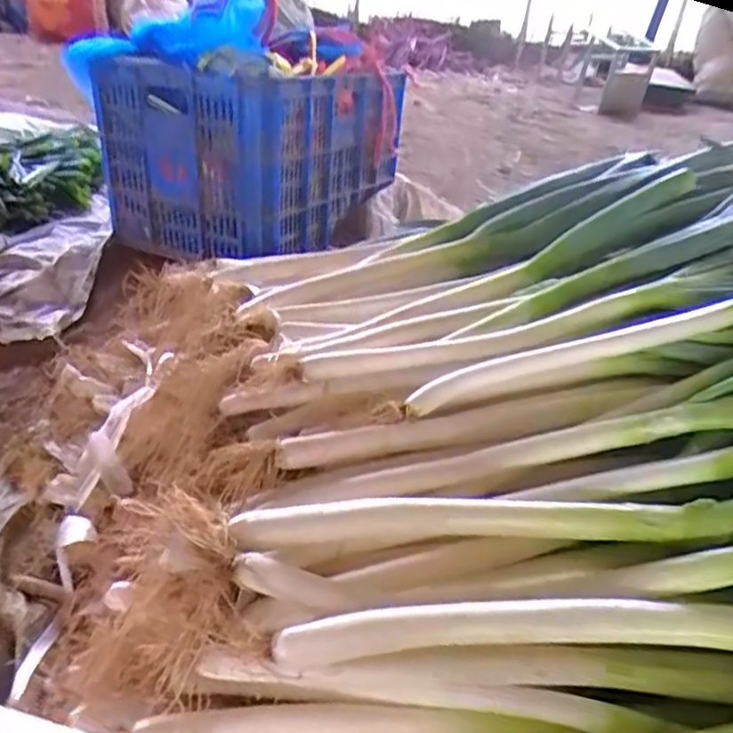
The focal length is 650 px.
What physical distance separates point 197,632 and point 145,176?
3.245 feet

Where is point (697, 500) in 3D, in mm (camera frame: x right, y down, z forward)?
(247, 100, 485)

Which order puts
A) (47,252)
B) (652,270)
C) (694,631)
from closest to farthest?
(694,631) < (652,270) < (47,252)

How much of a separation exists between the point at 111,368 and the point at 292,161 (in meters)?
0.515

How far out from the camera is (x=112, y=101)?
1.181 metres

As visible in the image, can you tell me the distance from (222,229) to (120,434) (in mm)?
602

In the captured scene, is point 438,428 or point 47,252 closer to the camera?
point 438,428

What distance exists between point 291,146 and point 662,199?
24.78 inches

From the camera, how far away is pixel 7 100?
78.95 inches

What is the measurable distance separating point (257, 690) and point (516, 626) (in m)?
0.179

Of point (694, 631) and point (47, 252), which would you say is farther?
point (47, 252)

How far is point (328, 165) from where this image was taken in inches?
48.48

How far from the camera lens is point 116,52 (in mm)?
1147

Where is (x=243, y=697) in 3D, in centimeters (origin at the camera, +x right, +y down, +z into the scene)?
(-8.5, 23.0, 45.1)

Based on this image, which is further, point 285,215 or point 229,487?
point 285,215

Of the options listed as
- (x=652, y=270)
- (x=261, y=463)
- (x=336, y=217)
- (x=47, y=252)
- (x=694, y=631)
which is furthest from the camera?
(x=336, y=217)

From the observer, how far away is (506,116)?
2.034 m

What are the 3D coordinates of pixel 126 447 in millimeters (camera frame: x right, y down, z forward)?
(-246, 84, 669)

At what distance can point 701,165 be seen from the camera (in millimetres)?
873

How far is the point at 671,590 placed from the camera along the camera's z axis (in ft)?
1.477

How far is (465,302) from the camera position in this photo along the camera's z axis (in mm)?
696

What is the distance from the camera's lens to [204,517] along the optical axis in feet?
1.517

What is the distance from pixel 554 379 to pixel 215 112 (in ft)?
2.523
